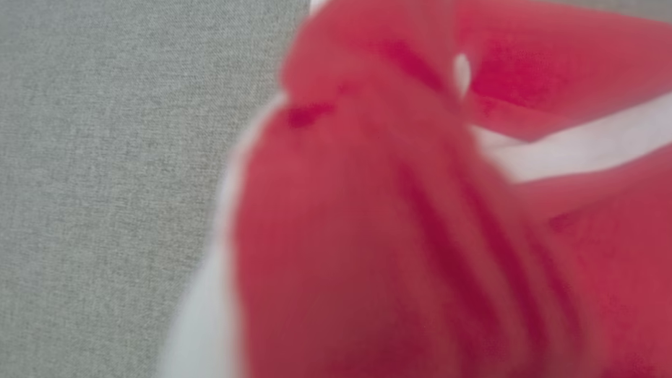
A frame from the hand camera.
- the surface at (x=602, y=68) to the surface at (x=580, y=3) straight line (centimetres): 2.8
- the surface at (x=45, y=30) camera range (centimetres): 18.8
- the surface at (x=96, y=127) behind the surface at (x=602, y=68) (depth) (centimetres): 4.4
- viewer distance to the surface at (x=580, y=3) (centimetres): 12.7
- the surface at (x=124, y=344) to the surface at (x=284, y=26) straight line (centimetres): 14.6
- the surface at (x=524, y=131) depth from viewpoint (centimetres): 12.5
